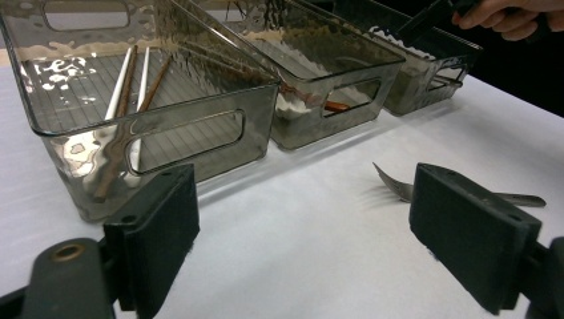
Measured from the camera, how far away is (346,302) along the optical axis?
0.586ft

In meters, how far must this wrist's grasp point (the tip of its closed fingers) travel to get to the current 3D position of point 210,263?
0.105

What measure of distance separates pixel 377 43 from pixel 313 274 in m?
0.266

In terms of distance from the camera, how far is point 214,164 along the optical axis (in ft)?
0.743

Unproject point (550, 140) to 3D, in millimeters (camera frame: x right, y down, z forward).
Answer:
(369, -27, 394)

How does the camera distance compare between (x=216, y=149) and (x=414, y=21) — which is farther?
(x=414, y=21)

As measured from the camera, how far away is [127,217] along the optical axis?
0.212ft

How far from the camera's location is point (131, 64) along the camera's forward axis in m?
0.341

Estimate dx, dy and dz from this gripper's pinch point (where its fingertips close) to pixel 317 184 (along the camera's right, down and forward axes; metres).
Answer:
(0.021, 0.014, 0.140)

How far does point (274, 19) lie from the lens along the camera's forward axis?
18.58 inches

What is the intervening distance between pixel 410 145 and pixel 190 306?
0.274 meters

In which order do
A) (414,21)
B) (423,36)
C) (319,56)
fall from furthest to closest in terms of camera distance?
(423,36) > (319,56) > (414,21)

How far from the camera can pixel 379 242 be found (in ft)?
0.713

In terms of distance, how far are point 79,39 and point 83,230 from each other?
0.266 meters

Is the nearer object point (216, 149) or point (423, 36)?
point (216, 149)

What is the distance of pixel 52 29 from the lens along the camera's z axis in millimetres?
318

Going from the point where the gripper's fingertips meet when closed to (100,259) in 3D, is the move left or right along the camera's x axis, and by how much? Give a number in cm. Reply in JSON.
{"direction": "left", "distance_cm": 4.6}

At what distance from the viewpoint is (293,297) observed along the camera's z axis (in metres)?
0.175

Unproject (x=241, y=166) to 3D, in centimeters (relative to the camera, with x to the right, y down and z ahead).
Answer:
(-3.5, 0.6, 25.3)

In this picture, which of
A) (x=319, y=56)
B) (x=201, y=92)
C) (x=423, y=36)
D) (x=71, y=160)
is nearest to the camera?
(x=71, y=160)

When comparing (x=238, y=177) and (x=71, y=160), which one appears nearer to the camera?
(x=71, y=160)

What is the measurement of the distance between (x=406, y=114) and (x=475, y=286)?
0.335 m

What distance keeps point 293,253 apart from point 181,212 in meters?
0.130

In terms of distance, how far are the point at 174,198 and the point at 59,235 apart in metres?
0.150

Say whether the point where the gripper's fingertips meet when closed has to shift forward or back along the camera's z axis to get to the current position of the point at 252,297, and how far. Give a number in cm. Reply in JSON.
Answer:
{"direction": "forward", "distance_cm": 5.7}

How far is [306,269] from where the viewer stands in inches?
7.51

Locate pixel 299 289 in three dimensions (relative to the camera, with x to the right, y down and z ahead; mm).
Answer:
(11, 81, 180)
